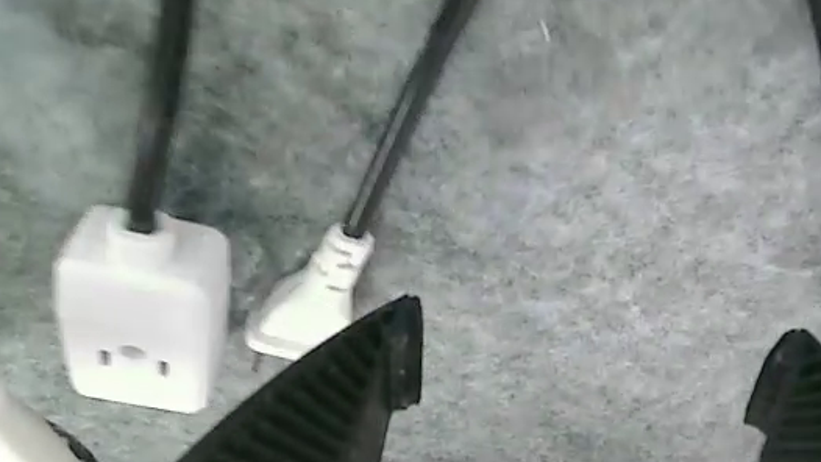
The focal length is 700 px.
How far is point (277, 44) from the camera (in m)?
0.119
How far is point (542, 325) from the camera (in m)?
0.186
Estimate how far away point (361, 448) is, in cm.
9.9
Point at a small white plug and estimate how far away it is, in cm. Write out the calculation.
Pixel: (309, 308)
Edge pixels: (268, 353), (372, 241)
Size in pixels = sqrt((372 - 268)**2 + (353 - 241)**2) = 153 px
Real size ~ 3.5 cm
Depth = focal length * real size / size in pixels = 700 * 3.5 / 153 = 16.0 cm
